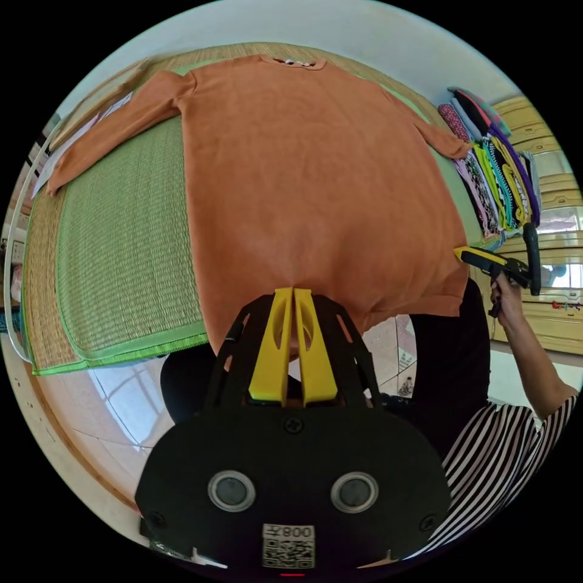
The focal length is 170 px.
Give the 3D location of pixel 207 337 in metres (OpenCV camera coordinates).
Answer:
(-0.116, 0.055, 0.211)

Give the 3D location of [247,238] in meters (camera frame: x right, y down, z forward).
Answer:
(-0.062, -0.079, 0.217)

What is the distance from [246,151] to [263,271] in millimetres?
213

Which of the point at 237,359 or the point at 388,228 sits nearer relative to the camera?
the point at 237,359

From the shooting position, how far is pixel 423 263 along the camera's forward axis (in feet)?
0.984

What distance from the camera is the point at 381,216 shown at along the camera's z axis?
0.271 meters

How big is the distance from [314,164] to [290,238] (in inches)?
6.16

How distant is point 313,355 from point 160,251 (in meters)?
0.250

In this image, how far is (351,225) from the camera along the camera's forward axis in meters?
0.255

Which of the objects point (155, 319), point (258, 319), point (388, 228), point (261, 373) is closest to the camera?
point (261, 373)

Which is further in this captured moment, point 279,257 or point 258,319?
point 279,257

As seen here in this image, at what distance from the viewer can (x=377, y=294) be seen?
0.281 m

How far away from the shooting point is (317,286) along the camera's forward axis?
23.7 cm

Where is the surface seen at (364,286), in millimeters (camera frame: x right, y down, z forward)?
(117, -17, 267)

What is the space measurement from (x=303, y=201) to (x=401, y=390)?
1.687m

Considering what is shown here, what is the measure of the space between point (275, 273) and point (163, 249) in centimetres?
16.9

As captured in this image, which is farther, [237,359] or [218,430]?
[237,359]

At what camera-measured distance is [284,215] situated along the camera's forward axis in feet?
0.755

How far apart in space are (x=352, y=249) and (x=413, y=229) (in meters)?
0.176

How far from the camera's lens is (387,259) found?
272 millimetres

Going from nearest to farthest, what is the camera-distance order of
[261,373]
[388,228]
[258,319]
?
[261,373], [258,319], [388,228]

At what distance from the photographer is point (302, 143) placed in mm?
240

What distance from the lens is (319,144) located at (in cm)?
24.8
